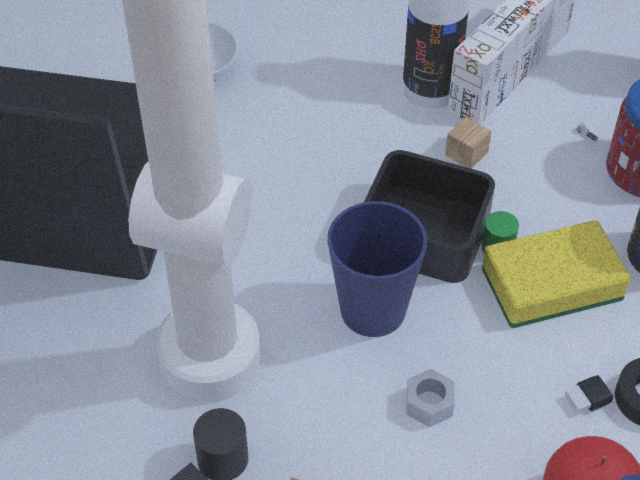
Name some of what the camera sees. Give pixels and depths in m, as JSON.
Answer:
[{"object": "cylinder", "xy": [499, 228], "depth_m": 1.099}, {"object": "cube", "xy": [468, 143], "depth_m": 1.171}]

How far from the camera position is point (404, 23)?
4.349ft

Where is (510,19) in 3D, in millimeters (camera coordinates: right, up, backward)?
(187, 217, -1202)

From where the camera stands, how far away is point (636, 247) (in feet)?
3.587

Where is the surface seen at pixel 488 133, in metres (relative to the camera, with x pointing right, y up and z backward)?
(0.162, 0.103, -1.179)

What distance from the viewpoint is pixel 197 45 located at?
0.750m

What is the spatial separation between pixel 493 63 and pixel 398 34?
0.172 meters

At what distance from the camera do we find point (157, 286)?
1.101m

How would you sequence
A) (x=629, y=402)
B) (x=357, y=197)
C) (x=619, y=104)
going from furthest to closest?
(x=619, y=104) → (x=357, y=197) → (x=629, y=402)

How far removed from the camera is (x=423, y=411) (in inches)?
39.27

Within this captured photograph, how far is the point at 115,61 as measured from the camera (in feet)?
4.224

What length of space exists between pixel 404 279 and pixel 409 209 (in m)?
0.173

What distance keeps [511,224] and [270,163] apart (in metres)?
0.248

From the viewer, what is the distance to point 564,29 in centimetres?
130.1

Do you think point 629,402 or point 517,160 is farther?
point 517,160

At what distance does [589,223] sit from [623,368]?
0.147 m

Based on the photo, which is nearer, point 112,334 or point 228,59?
point 112,334

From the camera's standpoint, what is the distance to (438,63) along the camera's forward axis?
1.196m
